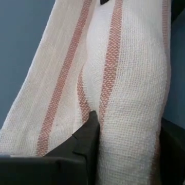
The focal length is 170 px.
TCP delta to the roll @ column 130, row 118: Right by 0.1 centimetres, up by 1.7 centimetres, back by 2.5 centimetres
